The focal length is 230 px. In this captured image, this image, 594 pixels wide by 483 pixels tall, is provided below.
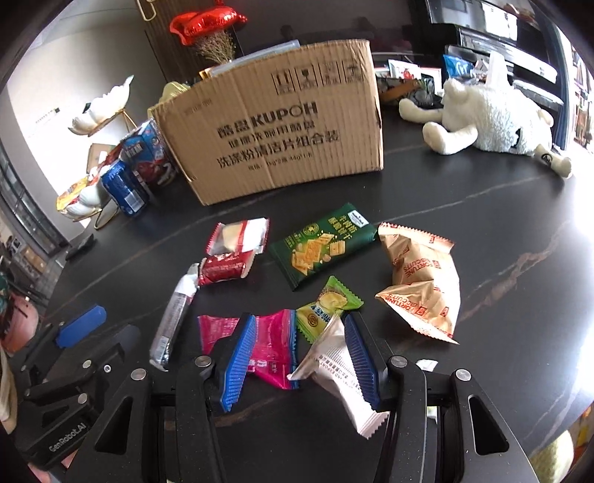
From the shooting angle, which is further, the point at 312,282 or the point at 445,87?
the point at 445,87

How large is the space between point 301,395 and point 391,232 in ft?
0.419

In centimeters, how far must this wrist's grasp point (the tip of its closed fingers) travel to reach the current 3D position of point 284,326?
3.0

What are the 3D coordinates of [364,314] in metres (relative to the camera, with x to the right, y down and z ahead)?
(0.046, 0.042, 0.157)

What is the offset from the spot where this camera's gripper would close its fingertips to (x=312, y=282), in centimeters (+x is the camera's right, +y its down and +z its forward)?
(0.9, -1.5, 5.5)

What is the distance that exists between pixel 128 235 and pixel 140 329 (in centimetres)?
22.2

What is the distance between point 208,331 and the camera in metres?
0.147

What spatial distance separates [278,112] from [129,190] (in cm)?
32.5

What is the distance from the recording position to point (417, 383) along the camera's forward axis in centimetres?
6.2

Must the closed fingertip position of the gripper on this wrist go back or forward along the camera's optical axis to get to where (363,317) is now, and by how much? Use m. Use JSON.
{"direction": "forward", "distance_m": 0.026}

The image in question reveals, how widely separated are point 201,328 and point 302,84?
0.741 ft

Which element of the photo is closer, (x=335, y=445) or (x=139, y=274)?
(x=335, y=445)

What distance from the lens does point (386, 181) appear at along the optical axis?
23.9 cm

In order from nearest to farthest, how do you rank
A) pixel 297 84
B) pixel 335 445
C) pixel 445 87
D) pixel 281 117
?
pixel 335 445, pixel 297 84, pixel 281 117, pixel 445 87

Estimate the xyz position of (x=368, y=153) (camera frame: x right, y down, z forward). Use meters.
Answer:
(0.074, -0.112, 0.224)

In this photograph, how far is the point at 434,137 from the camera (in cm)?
23.3

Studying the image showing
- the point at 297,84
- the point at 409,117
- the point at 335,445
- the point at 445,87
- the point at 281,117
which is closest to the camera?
the point at 335,445

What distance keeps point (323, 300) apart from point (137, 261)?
275 mm

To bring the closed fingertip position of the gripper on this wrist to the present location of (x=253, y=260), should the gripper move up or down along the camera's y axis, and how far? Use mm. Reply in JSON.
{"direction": "up", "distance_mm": 33}

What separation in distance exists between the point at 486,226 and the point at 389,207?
0.106 m

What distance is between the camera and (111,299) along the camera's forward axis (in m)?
0.238

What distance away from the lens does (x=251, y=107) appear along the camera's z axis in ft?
0.607

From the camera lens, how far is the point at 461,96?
0.690 ft

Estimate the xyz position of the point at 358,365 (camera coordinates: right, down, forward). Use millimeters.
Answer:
(25, 48, 89)

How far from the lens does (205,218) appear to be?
0.919 feet

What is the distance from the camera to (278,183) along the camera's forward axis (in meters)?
0.259
